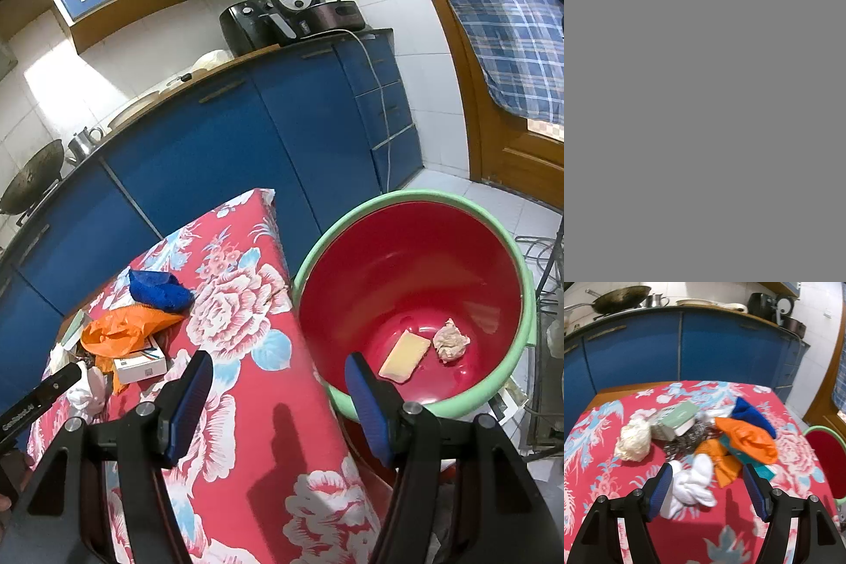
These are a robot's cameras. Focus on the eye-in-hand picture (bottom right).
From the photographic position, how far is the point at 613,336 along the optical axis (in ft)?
1.030

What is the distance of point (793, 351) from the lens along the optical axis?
0.829 meters

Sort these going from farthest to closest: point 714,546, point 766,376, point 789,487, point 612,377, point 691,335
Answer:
point 766,376, point 691,335, point 612,377, point 789,487, point 714,546

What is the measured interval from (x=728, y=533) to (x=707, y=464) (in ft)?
0.303

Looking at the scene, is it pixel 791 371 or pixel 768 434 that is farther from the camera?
pixel 791 371

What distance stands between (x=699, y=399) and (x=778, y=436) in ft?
0.636

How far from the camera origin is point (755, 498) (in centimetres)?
7.5

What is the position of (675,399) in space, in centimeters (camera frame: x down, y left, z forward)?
(-5.3, 6.9, 30.3)

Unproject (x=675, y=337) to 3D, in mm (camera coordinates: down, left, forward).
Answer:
(-340, 120, 445)

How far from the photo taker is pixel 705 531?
0.120 m

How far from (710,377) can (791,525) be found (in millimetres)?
674

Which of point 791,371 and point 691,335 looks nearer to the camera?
point 691,335

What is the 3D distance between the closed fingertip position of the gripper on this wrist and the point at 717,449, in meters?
0.058

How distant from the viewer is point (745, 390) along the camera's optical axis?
1.186ft

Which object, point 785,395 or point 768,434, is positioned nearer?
point 768,434

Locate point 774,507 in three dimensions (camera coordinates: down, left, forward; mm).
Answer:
(49, -41, 60)

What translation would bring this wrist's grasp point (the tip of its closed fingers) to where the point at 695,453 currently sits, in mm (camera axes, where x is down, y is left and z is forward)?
(-2, 17, 47)

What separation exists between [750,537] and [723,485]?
8.2cm

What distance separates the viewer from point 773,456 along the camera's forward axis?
0.155 m

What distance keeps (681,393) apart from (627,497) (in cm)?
28.7

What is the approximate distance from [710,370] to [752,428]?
550 millimetres

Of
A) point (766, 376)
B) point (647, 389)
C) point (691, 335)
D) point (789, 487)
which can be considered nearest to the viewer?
point (789, 487)

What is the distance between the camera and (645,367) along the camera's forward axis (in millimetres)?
469

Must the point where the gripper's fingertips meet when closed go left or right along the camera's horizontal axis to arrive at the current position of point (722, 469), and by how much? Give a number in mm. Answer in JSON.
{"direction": "right", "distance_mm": 19}

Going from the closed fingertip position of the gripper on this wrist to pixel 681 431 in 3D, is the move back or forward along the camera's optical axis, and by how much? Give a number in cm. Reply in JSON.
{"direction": "forward", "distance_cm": 2.6}

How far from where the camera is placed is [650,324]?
35.9 centimetres

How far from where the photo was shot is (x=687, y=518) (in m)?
0.131
